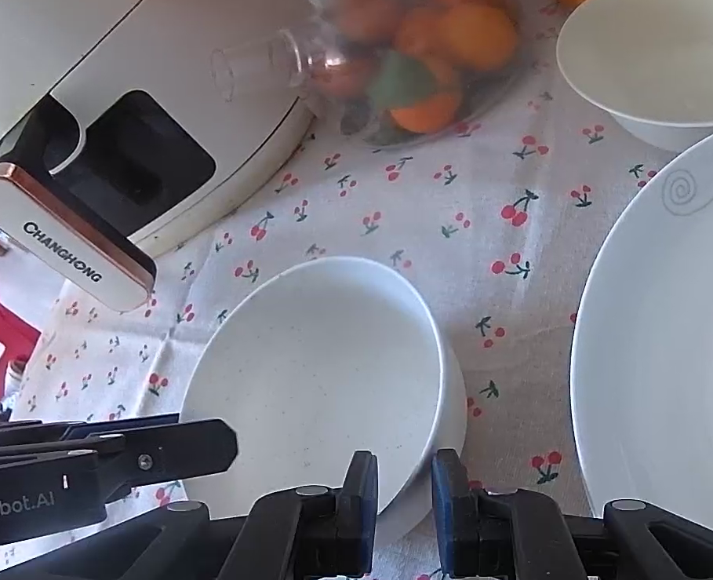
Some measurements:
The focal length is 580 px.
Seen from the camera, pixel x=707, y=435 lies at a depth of 6 inches.
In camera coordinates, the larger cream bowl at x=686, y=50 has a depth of 9 inches.
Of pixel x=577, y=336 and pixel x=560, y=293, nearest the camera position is pixel x=577, y=336.
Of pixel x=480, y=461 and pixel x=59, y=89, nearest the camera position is pixel x=480, y=461.
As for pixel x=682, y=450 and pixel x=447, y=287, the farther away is pixel x=447, y=287.
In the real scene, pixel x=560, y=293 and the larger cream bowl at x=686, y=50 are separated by 6 inches, point to point.
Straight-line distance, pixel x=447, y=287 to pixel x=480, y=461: 3 inches.
